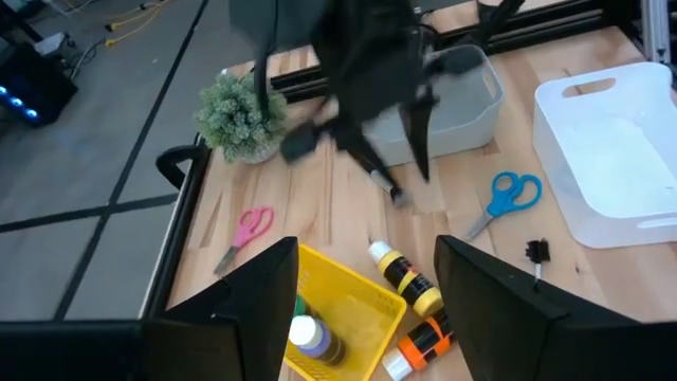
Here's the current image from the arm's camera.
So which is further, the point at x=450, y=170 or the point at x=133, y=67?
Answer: the point at x=133, y=67
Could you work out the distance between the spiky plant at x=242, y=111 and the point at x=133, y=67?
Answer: 3.390 metres
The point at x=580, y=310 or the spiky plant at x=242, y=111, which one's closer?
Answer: the point at x=580, y=310
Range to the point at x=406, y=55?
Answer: 0.223 metres
